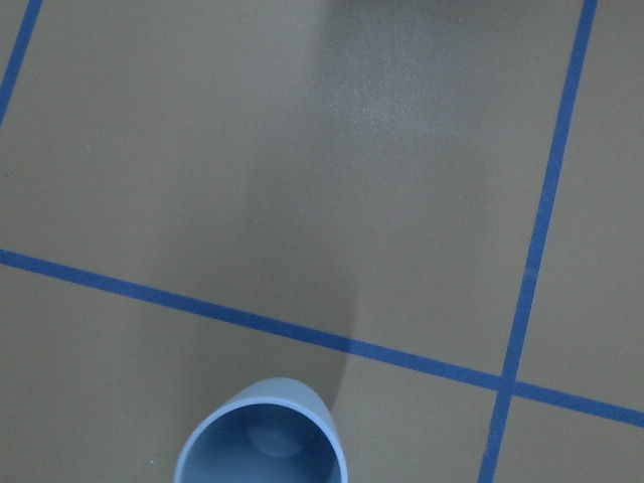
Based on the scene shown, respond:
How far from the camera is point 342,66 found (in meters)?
0.337

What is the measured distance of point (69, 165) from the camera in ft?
1.091

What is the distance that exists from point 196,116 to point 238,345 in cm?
16.7

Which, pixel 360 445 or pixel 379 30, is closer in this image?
pixel 360 445

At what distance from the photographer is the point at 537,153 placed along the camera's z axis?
13.07 inches

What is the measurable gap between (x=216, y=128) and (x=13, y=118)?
0.486ft

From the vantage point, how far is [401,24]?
13.35 inches

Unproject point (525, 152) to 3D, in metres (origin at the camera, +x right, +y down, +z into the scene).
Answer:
(0.146, -0.063, 0.332)

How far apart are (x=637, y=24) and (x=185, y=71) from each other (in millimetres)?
332

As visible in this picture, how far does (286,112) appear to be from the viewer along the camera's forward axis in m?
0.335

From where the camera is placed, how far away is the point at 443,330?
32.4 cm

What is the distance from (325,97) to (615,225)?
22.6cm

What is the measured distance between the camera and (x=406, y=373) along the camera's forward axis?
0.322 meters

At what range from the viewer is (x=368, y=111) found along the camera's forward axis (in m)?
0.335

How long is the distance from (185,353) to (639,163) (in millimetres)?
349

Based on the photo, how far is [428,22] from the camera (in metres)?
0.339

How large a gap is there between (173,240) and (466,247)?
0.679 ft

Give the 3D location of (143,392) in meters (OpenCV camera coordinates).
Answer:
(-0.124, 0.106, 0.321)

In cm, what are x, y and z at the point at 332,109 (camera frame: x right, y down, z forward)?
(0.7, -9.4, 33.5)
